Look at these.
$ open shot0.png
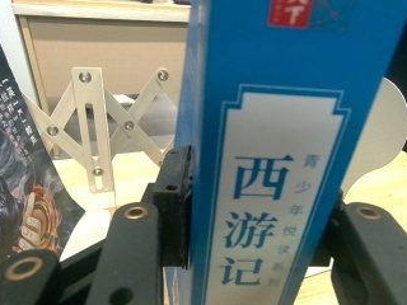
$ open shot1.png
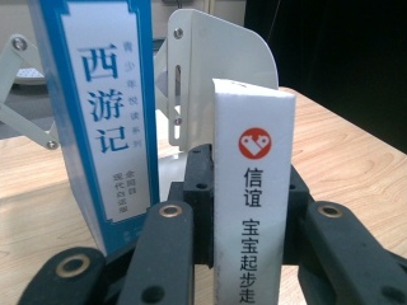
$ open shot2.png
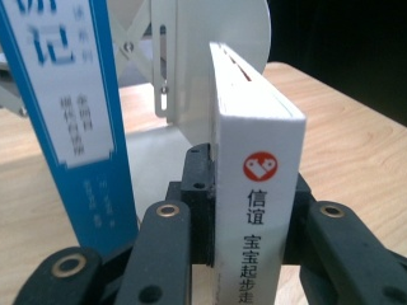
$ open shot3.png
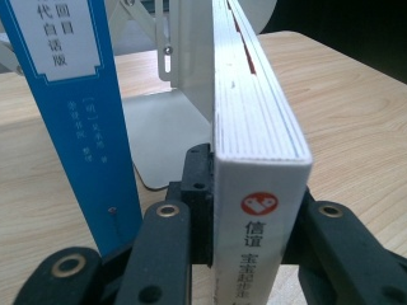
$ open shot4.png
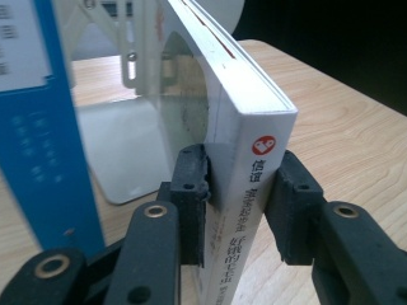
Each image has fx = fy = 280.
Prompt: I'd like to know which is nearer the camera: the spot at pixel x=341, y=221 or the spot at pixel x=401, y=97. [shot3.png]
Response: The spot at pixel x=341, y=221.

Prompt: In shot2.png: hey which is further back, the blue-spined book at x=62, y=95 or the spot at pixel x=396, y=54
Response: The spot at pixel x=396, y=54.

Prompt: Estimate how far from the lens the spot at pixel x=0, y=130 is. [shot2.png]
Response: About 30.7 cm.

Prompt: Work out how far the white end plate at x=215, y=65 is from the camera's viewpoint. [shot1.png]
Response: About 24.9 cm.

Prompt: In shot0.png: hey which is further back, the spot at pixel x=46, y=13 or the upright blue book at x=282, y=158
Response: The spot at pixel x=46, y=13.

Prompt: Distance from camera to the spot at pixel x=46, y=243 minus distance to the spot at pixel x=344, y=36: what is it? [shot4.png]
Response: About -97.6 cm.

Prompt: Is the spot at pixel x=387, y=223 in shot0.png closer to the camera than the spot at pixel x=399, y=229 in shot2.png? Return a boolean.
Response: True

